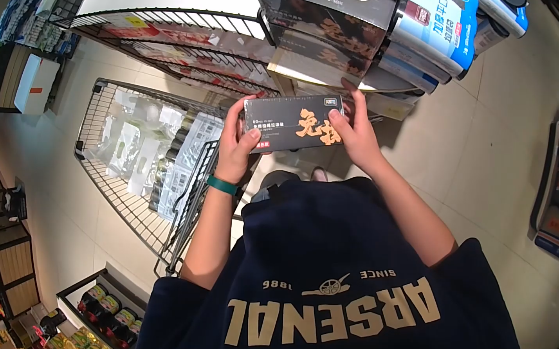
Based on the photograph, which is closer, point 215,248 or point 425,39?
point 425,39

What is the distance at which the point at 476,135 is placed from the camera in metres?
1.151

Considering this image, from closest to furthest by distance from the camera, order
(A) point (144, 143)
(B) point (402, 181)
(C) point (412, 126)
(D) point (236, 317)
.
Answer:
(D) point (236, 317) < (B) point (402, 181) < (A) point (144, 143) < (C) point (412, 126)

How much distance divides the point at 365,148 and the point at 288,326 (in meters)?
0.291

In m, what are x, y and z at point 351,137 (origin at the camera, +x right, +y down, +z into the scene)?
(0.116, -0.060, 0.374)

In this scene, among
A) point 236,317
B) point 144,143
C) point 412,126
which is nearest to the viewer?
point 236,317

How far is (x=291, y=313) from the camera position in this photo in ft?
0.670

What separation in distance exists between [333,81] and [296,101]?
8.3 centimetres

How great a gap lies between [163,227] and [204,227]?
46.7 centimetres

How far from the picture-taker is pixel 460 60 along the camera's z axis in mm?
209

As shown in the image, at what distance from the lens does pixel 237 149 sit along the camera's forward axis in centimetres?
35.5

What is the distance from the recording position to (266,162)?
4.548ft

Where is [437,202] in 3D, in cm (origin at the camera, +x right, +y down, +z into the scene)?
(97.2, 15.6, 124.1)

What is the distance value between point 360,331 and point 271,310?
8.9 centimetres

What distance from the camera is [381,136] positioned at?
123.5 centimetres

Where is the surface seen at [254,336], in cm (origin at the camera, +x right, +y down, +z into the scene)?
(-2.2, 14.7, 18.3)

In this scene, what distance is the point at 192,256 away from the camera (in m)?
0.363

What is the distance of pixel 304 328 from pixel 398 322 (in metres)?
0.090

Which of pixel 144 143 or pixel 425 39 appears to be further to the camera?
pixel 144 143

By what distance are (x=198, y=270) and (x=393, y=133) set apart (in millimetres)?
1248

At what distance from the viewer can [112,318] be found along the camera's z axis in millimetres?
1250

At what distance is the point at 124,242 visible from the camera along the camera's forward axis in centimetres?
142.0
